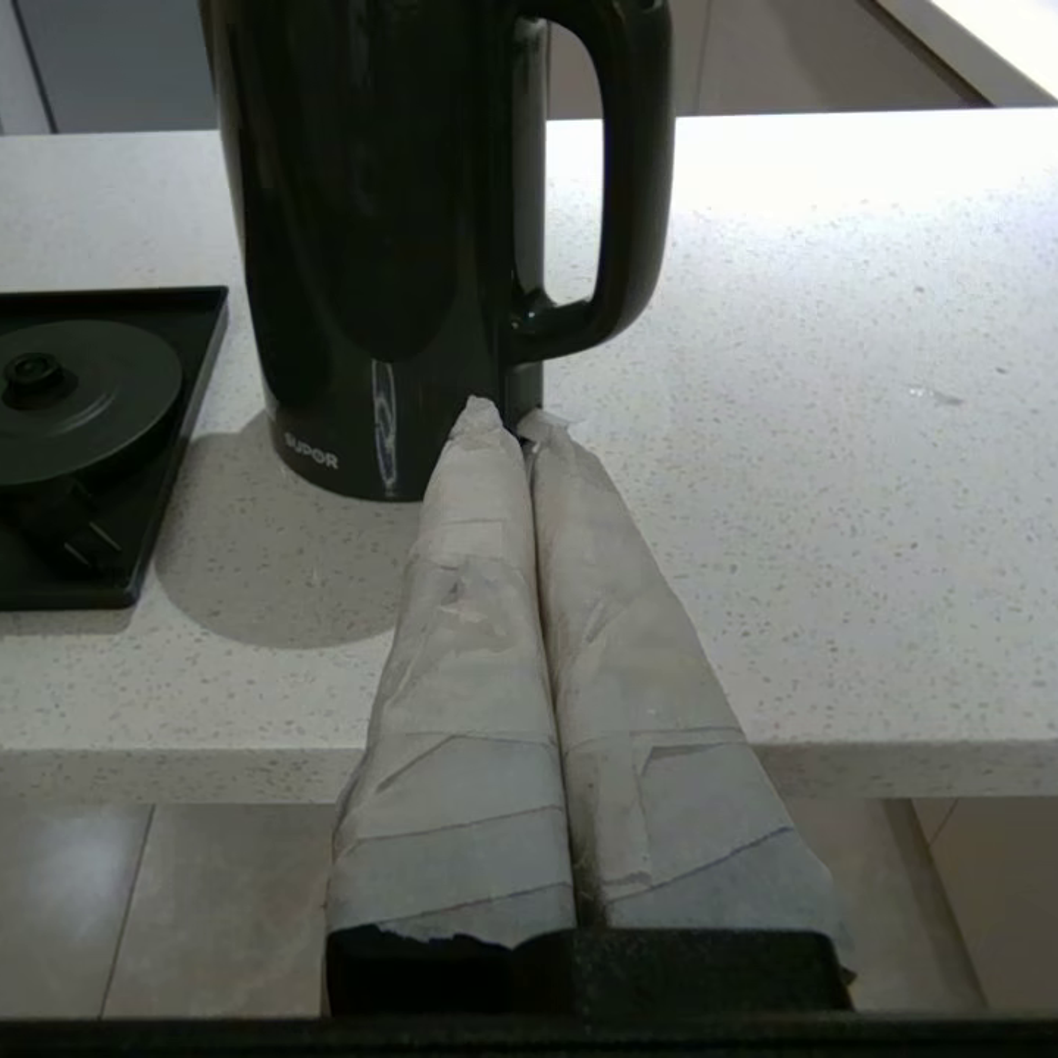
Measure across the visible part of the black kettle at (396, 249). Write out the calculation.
Real size ≈ 16.3 cm
Edge pixels: (243, 249), (661, 249)
Size in pixels = 661 - 243 = 418 px
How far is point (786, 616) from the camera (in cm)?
37.9
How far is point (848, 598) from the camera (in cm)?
38.4
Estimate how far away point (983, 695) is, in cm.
34.9
